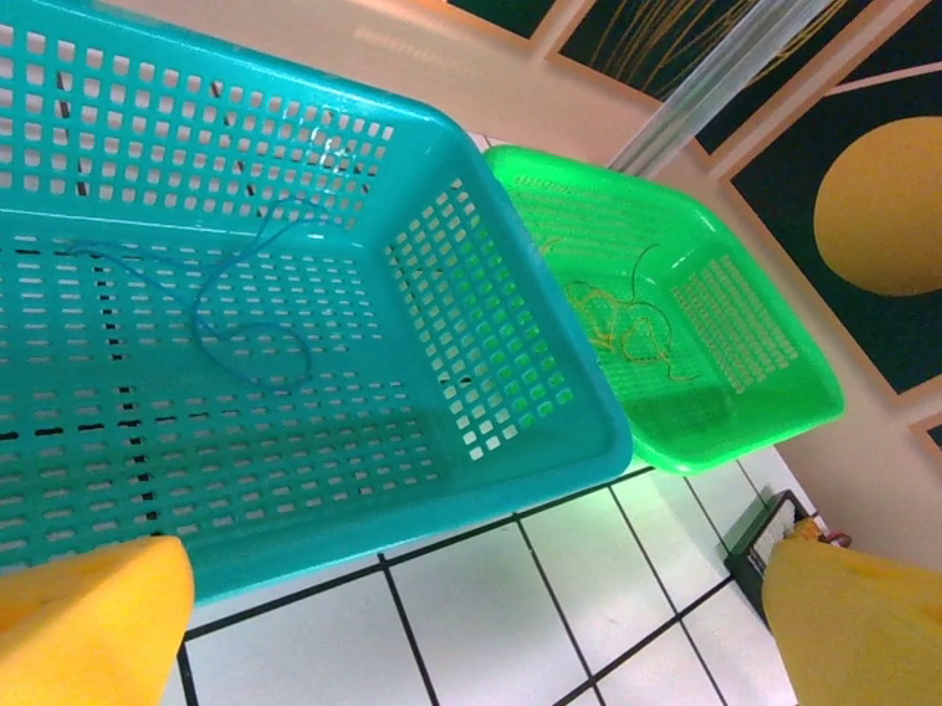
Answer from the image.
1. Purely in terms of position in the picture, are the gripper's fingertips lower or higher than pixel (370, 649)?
higher
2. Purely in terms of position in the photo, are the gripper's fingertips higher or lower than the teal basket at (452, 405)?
lower
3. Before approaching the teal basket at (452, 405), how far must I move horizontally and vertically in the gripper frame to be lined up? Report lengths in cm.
1.3 cm to the left, 11.7 cm down
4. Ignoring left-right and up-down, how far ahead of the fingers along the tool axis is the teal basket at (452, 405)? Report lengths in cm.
approximately 24.4 cm
